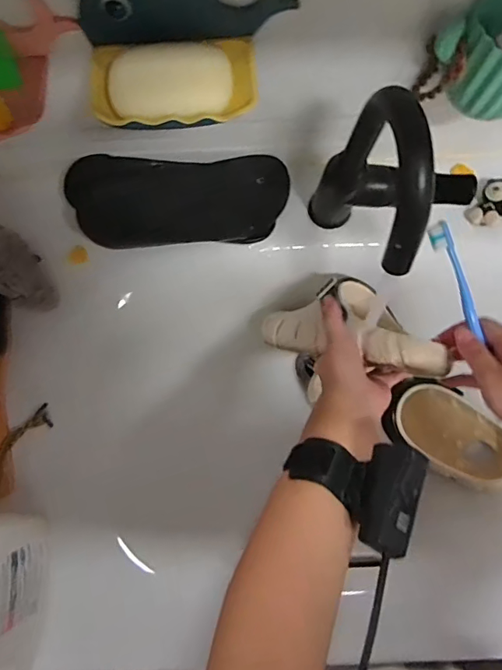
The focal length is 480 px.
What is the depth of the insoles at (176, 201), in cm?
52.4
